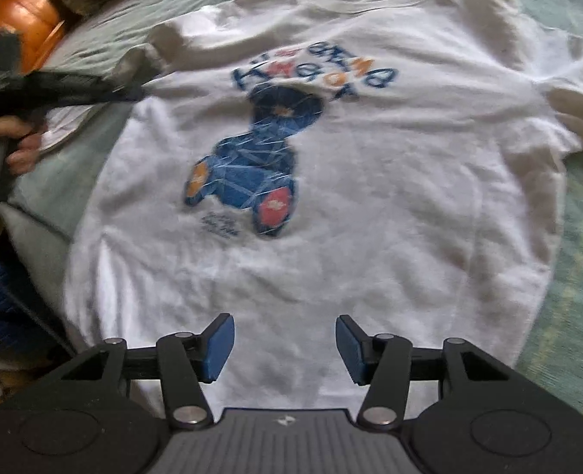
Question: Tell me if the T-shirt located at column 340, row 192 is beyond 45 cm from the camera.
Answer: no

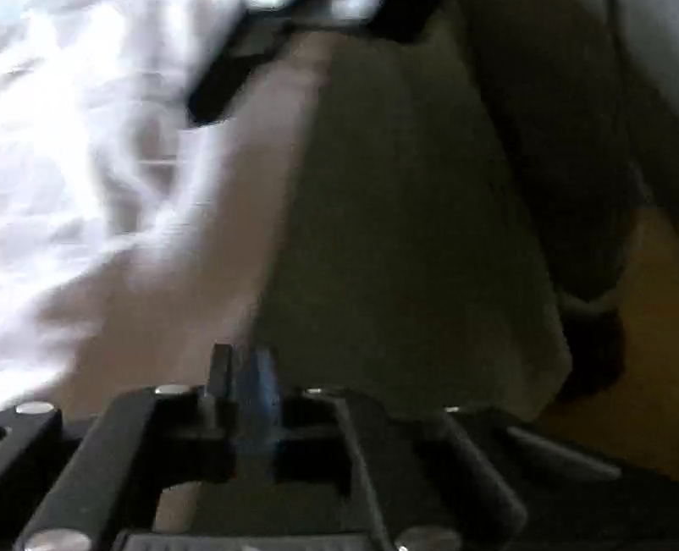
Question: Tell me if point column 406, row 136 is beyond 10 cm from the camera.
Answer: yes

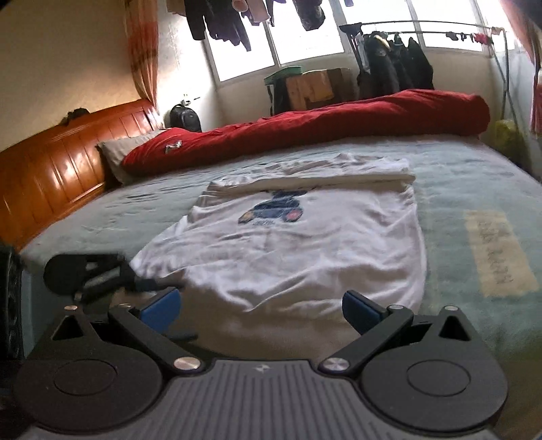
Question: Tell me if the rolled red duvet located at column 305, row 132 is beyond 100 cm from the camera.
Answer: no

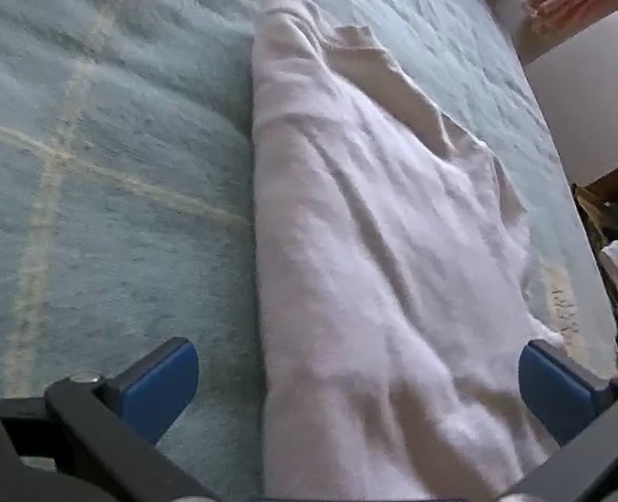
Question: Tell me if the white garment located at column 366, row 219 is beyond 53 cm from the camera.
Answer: no

